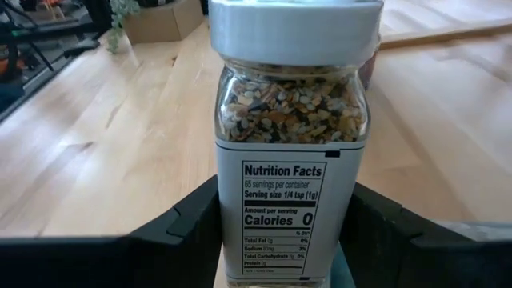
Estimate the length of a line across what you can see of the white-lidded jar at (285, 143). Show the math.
True span: about 3.9 cm
Endpoints: (216, 143), (364, 143)
Span in pixels = 364 - 216 = 148 px
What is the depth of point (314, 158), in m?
0.068
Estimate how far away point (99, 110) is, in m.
0.290
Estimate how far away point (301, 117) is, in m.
0.064
